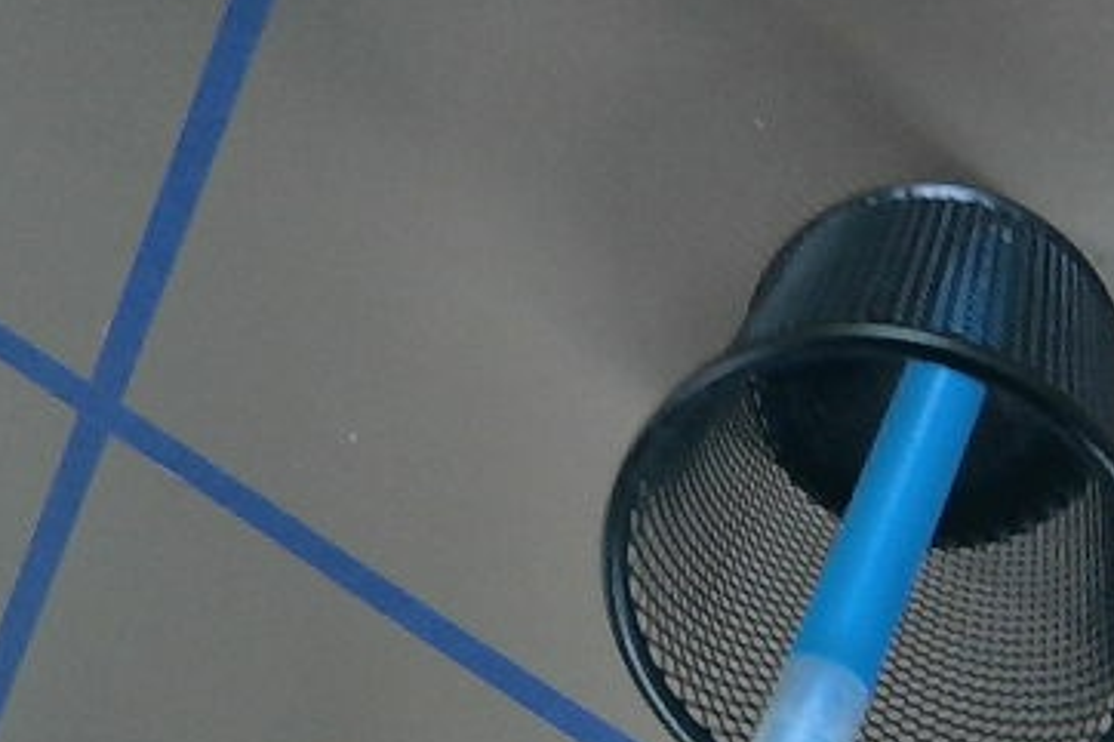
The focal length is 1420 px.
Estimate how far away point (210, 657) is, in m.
0.401
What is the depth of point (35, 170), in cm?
36.9
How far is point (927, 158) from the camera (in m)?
0.305
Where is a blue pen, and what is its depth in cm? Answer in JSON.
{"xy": [884, 552], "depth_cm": 25.6}
